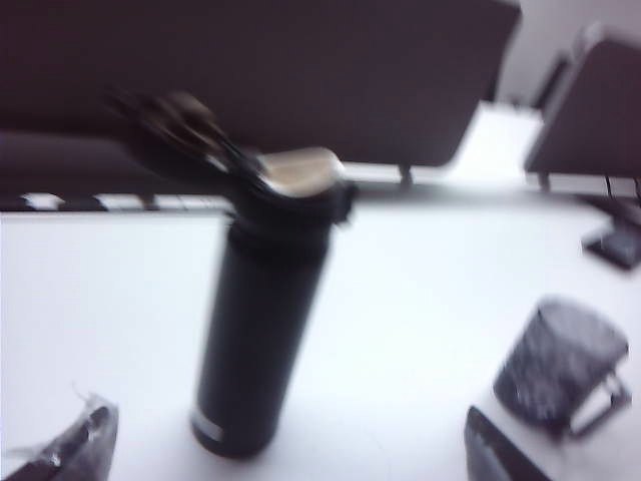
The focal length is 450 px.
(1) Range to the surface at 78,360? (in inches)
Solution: 13.8 inches.
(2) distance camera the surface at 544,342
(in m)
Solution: 0.369 metres.
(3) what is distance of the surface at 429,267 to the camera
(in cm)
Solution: 60.6 centimetres.
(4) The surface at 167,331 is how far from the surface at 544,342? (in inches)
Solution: 12.4 inches.
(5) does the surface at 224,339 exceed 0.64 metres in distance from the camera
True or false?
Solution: False.
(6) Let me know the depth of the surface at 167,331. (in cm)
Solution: 39.6 centimetres.
